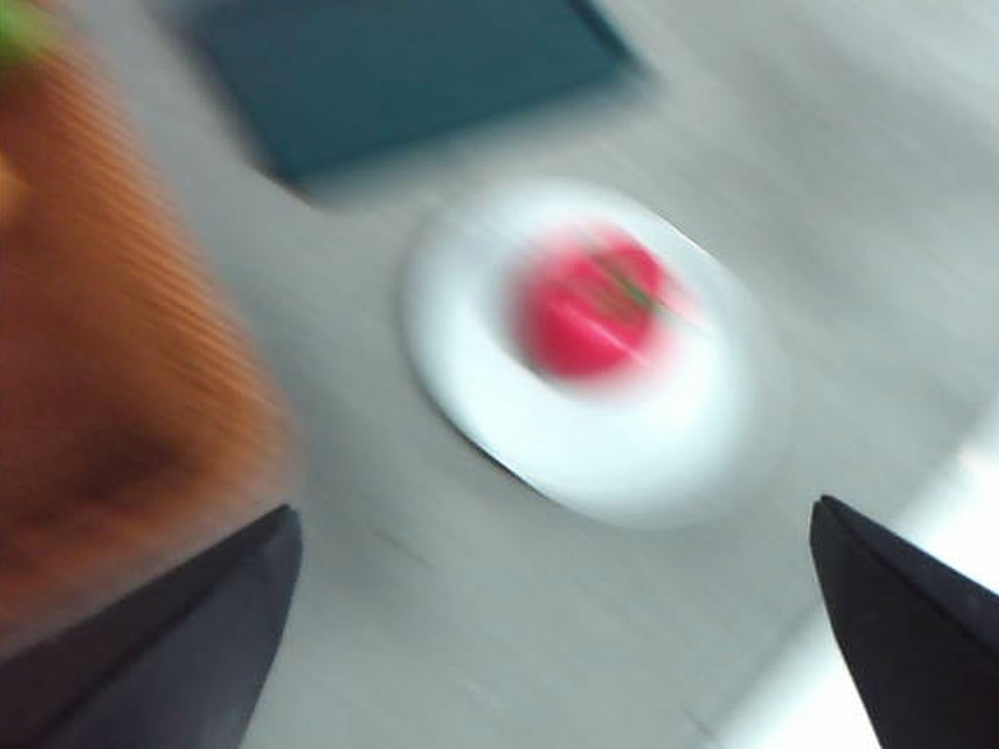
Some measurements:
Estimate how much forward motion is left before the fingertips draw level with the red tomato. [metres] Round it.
approximately 0.25 metres
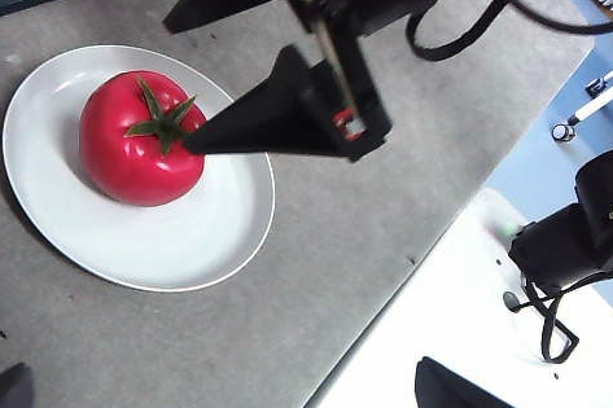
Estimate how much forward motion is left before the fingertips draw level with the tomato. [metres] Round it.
approximately 0.25 metres
